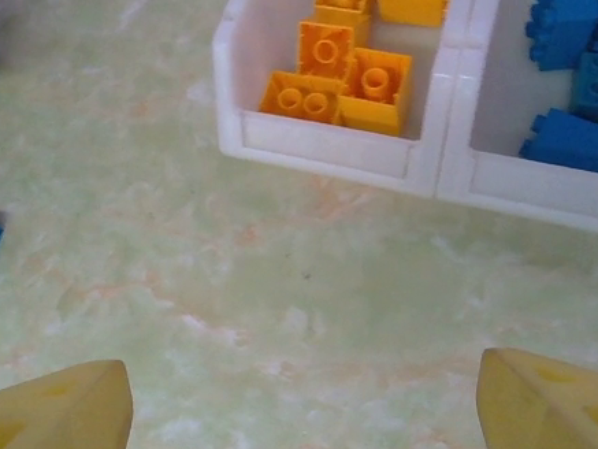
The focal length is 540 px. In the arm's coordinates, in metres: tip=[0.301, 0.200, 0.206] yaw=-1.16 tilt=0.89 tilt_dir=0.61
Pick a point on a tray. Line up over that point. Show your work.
Tray: pixel (325, 145)
Going straight down, the gripper lands at: (393, 401)
Offset right in the picture ≈ -0.020 m
Offset up in the picture ≈ 0.122 m
Picture right, in the arm's axes = (cos(yaw), sin(yaw)) = (cos(-1.16), sin(-1.16)) = (0.399, -0.917)
Picture up, in the arm's axes = (-sin(yaw), cos(yaw)) = (0.917, 0.399)
Move = offset right × picture right + offset up × picture up = -0.020 × (0.399, -0.917) + 0.122 × (0.917, 0.399) = (0.104, 0.067) m
New position = tip + move = (0.301, 0.200) + (0.104, 0.067) = (0.405, 0.267) m
Length of the move = √(0.104² + 0.067²) = 0.124 m
Already lined up (within 0.02 m)? 0.124 ≥ 0.02, so no
